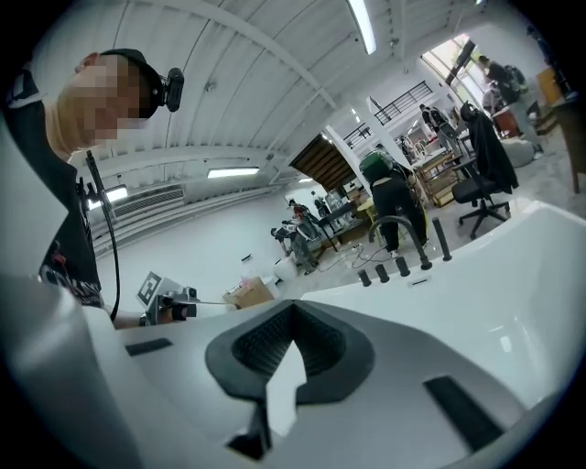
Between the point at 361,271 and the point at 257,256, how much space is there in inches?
122.43

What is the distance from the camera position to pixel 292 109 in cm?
201.9

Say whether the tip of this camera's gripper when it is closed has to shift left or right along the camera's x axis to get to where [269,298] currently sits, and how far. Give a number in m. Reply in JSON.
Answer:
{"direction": "left", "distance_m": 0.386}

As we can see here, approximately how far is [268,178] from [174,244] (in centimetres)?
299.5

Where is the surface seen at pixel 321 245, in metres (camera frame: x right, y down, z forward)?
(0.830, 0.395, 3.705)

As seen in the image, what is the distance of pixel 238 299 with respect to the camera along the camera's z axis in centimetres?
203.4

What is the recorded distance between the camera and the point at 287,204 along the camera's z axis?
4875 millimetres

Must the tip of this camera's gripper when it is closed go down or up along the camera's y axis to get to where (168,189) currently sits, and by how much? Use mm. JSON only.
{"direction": "up", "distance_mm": 796}

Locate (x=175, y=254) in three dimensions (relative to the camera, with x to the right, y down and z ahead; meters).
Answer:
(-2.271, 0.445, 2.221)

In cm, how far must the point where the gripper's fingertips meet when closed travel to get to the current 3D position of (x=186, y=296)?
20.6

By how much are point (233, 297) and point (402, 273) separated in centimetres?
237.7

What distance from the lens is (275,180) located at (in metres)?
4.049

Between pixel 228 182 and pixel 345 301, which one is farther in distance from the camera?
pixel 228 182

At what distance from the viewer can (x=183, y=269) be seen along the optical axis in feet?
7.342

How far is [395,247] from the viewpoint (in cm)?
146.9

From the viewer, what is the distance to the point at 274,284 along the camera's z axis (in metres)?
2.723

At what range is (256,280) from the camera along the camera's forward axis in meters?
2.340

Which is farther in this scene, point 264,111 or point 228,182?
point 228,182

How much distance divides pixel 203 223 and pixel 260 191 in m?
1.760

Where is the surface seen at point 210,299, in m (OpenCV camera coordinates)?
(-1.614, 1.345, 2.357)

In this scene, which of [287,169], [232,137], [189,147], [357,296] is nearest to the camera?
[357,296]

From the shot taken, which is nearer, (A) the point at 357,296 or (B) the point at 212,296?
(A) the point at 357,296

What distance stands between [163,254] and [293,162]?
387.2 cm

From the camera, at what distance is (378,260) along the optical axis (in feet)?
5.573

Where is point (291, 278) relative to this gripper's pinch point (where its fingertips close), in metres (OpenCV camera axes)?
(0.012, 1.122, 3.205)

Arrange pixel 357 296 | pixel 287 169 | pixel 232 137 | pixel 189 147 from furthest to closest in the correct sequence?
1. pixel 287 169
2. pixel 232 137
3. pixel 189 147
4. pixel 357 296

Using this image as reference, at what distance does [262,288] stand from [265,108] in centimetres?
299.5
